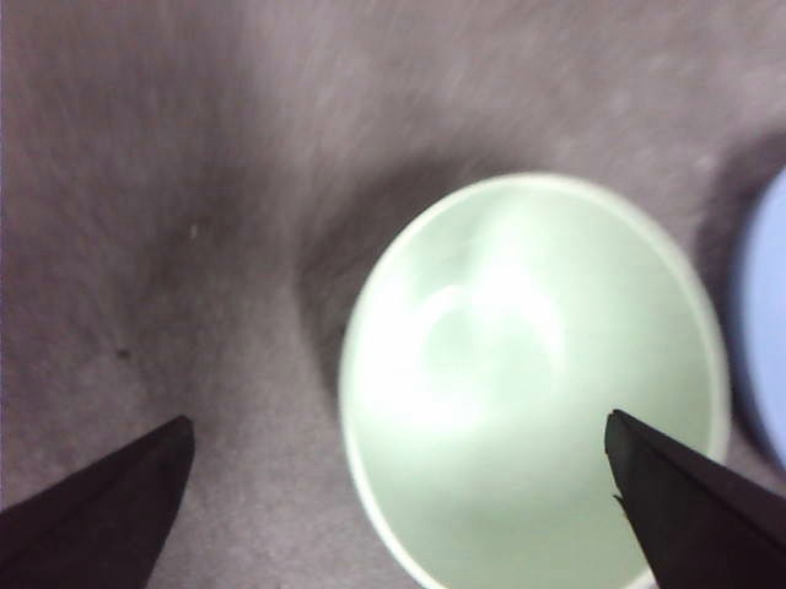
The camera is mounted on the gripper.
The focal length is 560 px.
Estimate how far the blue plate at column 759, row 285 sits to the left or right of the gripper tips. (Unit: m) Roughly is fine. To line the gripper up with the blue plate at column 759, row 285, it needs to move 0.17 metres to the right.
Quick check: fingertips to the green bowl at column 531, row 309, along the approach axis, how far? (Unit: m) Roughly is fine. The axial distance from the jaws to the green bowl at column 531, row 309 is 0.12 metres.
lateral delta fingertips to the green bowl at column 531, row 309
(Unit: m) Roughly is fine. To be in line with the green bowl at column 531, row 309, the fingertips should slide 0.05 metres to the right.
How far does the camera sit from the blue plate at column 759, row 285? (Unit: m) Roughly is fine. In camera coordinates, the blue plate at column 759, row 285 has a depth of 0.27 metres.
